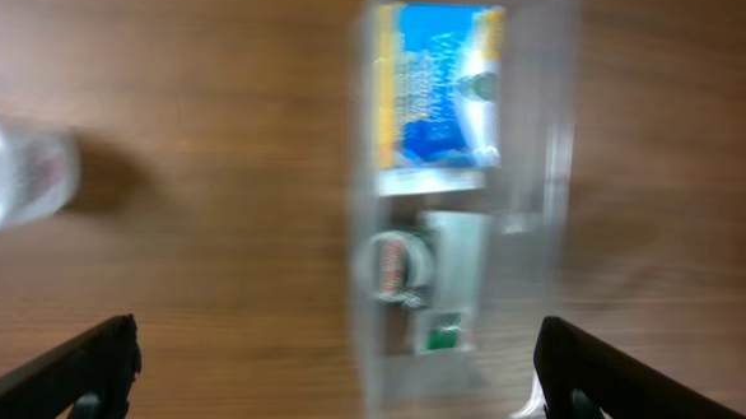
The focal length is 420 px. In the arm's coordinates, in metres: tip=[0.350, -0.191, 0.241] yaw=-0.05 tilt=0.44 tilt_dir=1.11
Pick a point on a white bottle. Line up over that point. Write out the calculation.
White bottle: pixel (3, 162)
Spot straight below the gripper: (282, 214)
Offset right in the image ≈ -0.153 m
Offset up in the image ≈ 0.041 m
Image right, in the arm's axes = (cos(yaw), sin(yaw)) = (cos(-0.05), sin(-0.05)) = (0.999, -0.050)
Image up, in the arm's axes = (-sin(yaw), cos(yaw)) = (0.050, 0.999)
Move = offset right × image right + offset up × image up = -0.153 × (0.999, -0.050) + 0.041 × (0.050, 0.999) = (-0.151, 0.049) m
Goal = tip + move = (0.350, -0.191) + (-0.151, 0.049) = (0.199, -0.142) m
Length of the move = √((-0.151)² + 0.049²) = 0.159 m
Lined up already (within 0.02 m)? 0.159 ≥ 0.02, so no
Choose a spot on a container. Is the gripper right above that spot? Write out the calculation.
Container: pixel (444, 349)
Spot straight below the gripper: (282, 214)
Offset right in the image ≈ 0.138 m
Offset up in the image ≈ -0.115 m
Image right, in the arm's axes = (cos(yaw), sin(yaw)) = (cos(-0.05), sin(-0.05)) = (0.999, -0.050)
Image up, in the arm's axes = (-sin(yaw), cos(yaw)) = (0.050, 0.999)
Move = offset right × image right + offset up × image up = 0.138 × (0.999, -0.050) + (-0.115) × (0.050, 0.999) = (0.132, -0.122) m
Goal = tip + move = (0.350, -0.191) + (0.132, -0.122) = (0.482, -0.313) m
Length of the move = √(0.132² + (-0.122)²) = 0.180 m
Lined up (within 0.02 m)? 0.180 ≥ 0.02, so no
